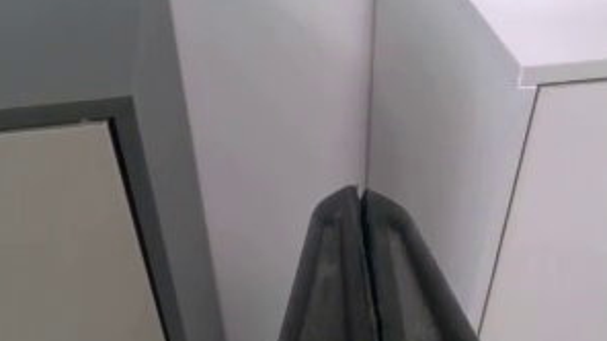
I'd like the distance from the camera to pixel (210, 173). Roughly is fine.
about 62 centimeters
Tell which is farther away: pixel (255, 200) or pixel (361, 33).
pixel (255, 200)
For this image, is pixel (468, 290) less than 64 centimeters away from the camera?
yes
